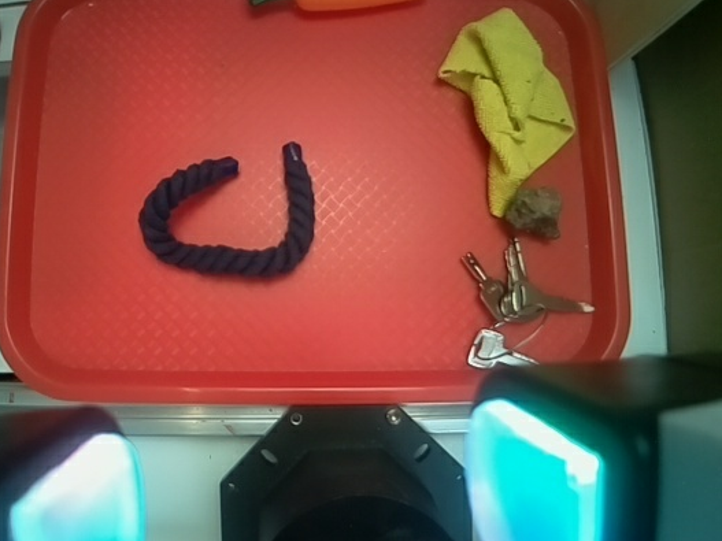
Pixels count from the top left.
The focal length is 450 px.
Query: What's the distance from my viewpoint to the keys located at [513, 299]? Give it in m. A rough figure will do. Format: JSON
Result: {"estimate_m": 0.30}
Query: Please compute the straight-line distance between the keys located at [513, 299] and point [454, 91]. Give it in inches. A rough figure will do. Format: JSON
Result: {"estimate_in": 6}
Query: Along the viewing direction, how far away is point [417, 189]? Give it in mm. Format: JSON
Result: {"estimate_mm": 305}
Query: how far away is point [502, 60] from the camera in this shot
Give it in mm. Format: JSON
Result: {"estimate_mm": 293}
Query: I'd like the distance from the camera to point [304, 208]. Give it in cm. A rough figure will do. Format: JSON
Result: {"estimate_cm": 29}
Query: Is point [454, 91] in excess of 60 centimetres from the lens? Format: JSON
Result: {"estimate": false}
